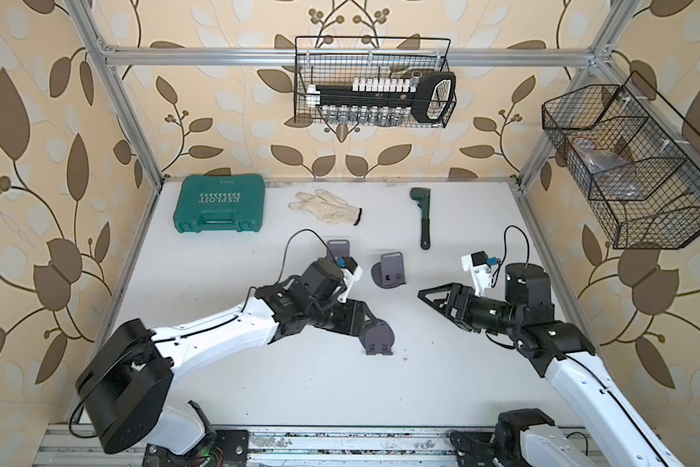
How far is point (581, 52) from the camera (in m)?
0.93
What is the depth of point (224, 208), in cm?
109.8
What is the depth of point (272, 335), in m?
0.58
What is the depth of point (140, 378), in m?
0.43
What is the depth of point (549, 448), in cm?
59.2
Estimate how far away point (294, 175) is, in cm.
125.1
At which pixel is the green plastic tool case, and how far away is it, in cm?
(205, 202), 111.3 cm
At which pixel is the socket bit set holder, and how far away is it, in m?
(422, 97), 0.845 m
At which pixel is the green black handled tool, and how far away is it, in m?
(423, 197), 1.165 m
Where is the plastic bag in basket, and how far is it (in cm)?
(613, 174), 71.0 cm
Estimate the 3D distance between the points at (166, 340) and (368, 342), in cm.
53.8
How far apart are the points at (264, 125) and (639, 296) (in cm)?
99.8
